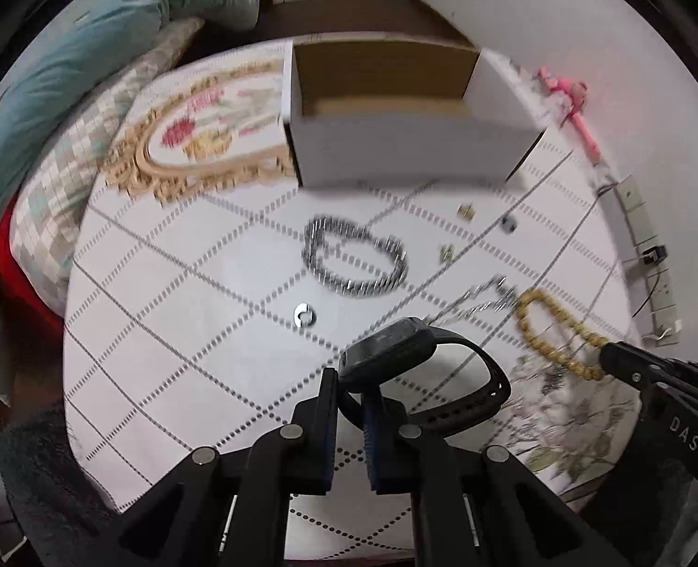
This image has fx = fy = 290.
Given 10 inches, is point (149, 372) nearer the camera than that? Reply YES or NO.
YES
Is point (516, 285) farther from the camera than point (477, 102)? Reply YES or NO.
NO
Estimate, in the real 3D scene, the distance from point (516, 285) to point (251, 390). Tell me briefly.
About 7.7 inches, straight-line.
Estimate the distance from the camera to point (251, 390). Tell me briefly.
Estimated at 6.4 inches.
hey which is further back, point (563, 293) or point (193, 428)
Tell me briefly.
Looks like point (563, 293).
